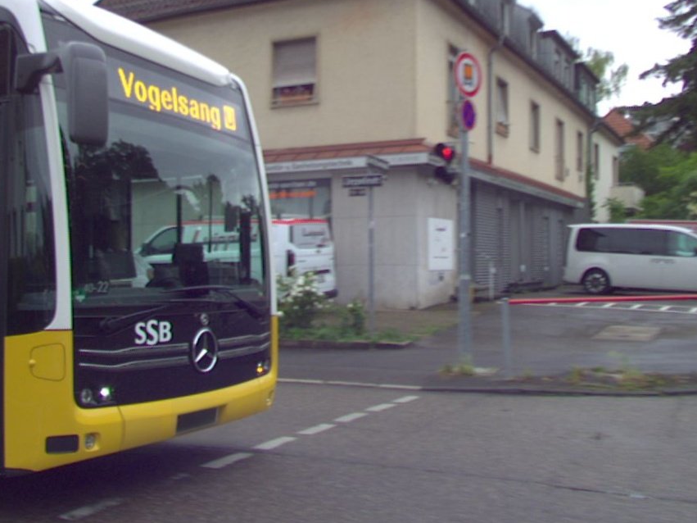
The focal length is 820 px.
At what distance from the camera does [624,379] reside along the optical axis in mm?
10166

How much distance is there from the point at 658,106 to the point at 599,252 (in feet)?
111

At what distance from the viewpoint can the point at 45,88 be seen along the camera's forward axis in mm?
4234

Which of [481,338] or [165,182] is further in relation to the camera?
[481,338]

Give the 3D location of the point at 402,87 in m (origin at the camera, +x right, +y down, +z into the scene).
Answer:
(1.16, -3.66, 17.63)

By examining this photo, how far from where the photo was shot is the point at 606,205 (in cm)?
3912

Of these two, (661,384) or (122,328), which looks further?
(661,384)

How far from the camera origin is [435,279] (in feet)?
60.3

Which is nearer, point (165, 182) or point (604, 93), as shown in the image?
point (165, 182)

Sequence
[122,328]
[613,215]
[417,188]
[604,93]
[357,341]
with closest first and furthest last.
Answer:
[122,328] < [357,341] < [417,188] < [613,215] < [604,93]

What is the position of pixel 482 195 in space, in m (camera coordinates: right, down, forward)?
(3.53, -1.69, 21.57)

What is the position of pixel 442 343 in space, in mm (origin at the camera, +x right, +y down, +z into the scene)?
(1552, 1314, 13583)

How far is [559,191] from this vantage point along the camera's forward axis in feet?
98.2

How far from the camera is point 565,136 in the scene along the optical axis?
3088 centimetres

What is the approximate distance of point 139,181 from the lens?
701 cm

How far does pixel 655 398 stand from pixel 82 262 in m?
6.37

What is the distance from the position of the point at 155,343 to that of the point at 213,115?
2.15m

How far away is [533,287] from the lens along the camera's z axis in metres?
26.1

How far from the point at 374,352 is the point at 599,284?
11889mm

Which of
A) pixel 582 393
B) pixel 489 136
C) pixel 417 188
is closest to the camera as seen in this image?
pixel 582 393

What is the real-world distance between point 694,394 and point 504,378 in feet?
7.44

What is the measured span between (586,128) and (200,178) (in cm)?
3040

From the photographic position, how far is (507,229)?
2336cm
